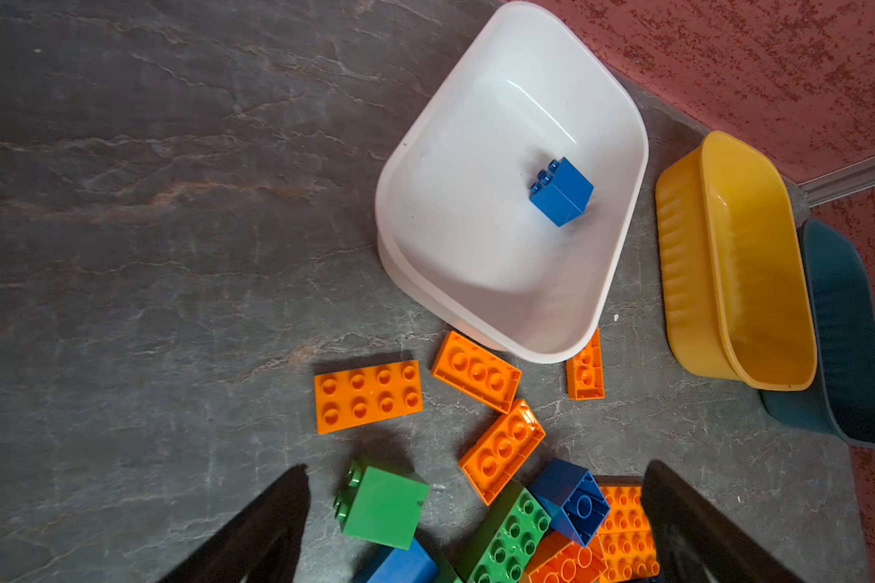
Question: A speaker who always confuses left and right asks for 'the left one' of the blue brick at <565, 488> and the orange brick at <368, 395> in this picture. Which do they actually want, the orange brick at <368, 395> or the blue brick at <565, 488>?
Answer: the blue brick

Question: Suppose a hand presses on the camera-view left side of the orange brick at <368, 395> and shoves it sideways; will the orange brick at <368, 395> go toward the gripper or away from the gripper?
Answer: toward the gripper

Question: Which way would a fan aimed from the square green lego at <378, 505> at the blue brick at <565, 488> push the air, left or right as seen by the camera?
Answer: right

